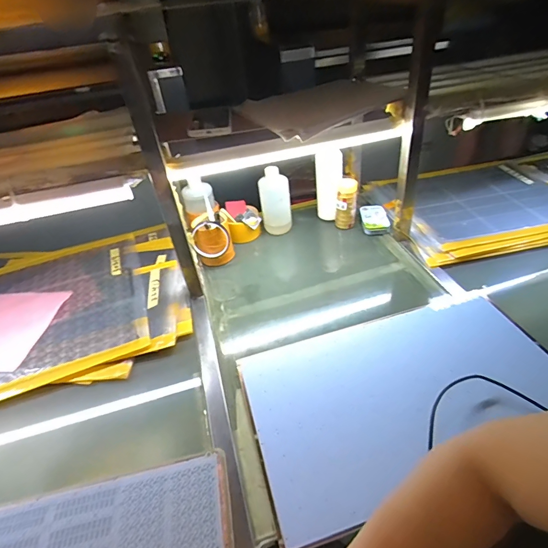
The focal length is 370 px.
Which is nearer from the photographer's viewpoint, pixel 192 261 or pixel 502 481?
pixel 502 481

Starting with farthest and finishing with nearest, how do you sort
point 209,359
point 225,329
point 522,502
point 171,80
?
point 171,80 > point 225,329 > point 209,359 > point 522,502

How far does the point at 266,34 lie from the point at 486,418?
1919mm

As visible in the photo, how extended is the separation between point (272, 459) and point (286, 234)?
1.918ft

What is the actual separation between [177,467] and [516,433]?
423 millimetres

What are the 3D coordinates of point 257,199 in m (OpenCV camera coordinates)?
(-0.040, -0.187, 0.922)

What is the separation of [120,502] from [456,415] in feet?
1.620

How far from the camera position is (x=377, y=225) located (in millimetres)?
926

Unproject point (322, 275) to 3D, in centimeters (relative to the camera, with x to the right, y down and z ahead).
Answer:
(14.1, 0.3, 106.5)

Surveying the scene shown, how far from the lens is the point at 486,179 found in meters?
1.073

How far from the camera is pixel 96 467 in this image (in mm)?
585

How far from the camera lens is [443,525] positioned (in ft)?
1.011

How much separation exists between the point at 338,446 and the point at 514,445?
0.898 feet

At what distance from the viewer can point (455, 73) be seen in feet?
3.352

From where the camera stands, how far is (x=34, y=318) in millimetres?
783

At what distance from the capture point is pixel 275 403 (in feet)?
1.910

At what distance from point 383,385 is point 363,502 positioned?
0.182m

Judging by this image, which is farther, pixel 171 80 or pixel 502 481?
pixel 171 80

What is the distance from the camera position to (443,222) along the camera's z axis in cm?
97.4

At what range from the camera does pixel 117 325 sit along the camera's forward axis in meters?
0.735

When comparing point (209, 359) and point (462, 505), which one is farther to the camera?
point (209, 359)

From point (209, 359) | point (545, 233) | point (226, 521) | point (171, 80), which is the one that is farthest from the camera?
point (171, 80)

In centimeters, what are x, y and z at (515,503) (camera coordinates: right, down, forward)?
(18.7, 17.8, 28.2)
